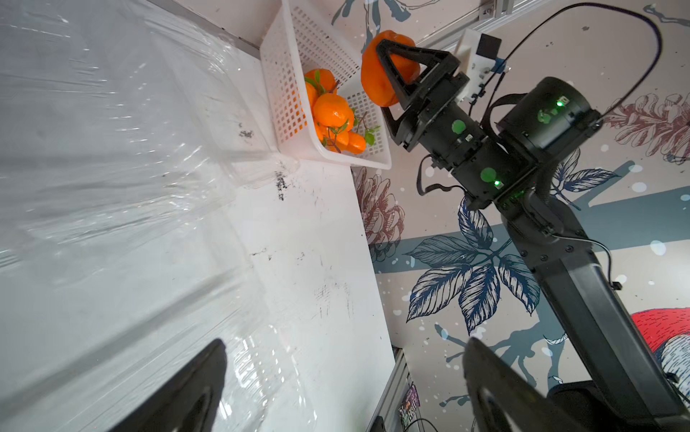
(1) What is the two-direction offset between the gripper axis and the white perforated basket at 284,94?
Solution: 9.7 cm left; 6.9 cm up.
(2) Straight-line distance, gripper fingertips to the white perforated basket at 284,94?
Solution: 39.0 cm.
